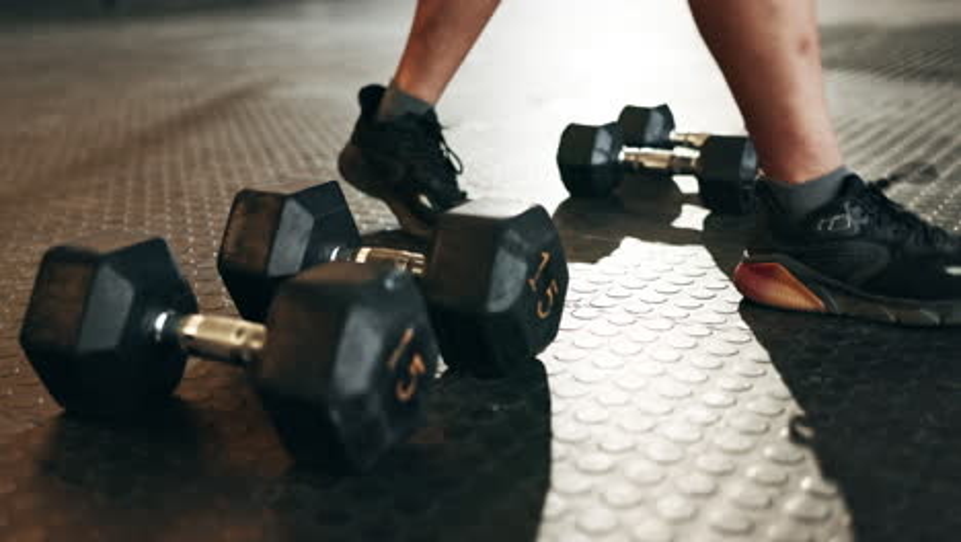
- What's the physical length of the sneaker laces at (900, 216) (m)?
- 0.10 m
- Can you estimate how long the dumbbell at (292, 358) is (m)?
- 0.33 m
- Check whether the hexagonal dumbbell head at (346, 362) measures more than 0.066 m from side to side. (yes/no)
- yes
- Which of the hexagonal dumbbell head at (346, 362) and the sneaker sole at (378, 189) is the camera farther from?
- the sneaker sole
